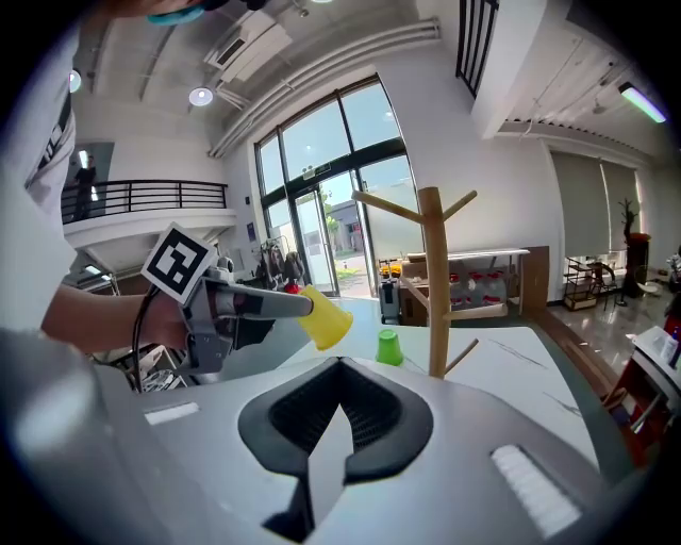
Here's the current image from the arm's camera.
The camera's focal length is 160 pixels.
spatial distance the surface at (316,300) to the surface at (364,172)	3.1 metres
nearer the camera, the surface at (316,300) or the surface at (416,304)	The surface at (316,300)
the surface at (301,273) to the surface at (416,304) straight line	2.2 metres
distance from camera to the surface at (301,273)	3.2 metres
